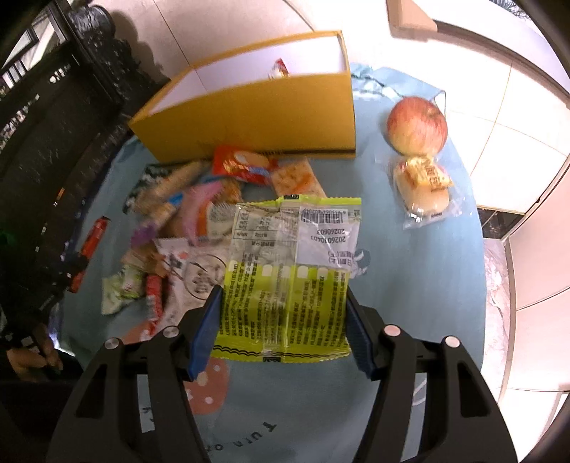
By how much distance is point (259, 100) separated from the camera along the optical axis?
20.1 centimetres

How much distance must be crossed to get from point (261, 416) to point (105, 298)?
10.14 inches

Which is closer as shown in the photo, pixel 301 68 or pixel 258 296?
pixel 258 296

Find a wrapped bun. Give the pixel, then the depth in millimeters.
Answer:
(424, 189), 174 millimeters

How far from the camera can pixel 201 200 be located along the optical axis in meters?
0.231

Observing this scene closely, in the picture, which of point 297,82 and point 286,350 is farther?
point 297,82

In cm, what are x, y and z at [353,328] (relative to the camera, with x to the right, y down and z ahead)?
(3.2, 4.2, 8.7)

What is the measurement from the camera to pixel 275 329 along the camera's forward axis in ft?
0.336

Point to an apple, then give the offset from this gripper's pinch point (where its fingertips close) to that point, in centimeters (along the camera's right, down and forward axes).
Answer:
[417, 125], offset (14.6, -15.4, 5.5)

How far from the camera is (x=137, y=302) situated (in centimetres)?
23.8

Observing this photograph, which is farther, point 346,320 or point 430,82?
point 430,82

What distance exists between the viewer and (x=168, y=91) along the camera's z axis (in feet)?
1.028

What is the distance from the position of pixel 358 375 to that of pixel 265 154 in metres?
0.276

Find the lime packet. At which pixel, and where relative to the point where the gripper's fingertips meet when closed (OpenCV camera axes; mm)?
(289, 274), offset (3, -16, -22)

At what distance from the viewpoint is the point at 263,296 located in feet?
0.347

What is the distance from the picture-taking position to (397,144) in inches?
8.76

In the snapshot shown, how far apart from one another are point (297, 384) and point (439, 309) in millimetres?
146

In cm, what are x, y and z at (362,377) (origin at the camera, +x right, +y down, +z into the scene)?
(6.9, 12.3, 14.9)

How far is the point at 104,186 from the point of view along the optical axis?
0.384 m

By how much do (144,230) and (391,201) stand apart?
275 millimetres
